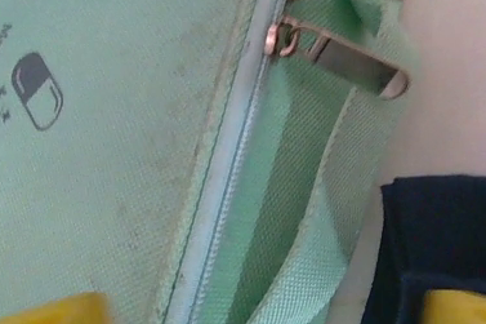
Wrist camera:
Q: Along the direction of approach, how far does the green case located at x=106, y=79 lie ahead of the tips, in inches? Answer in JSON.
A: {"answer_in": 3.3}
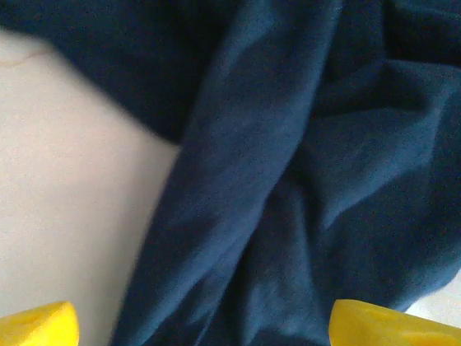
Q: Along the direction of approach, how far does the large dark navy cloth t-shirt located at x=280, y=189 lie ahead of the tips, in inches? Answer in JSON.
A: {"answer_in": 3.5}
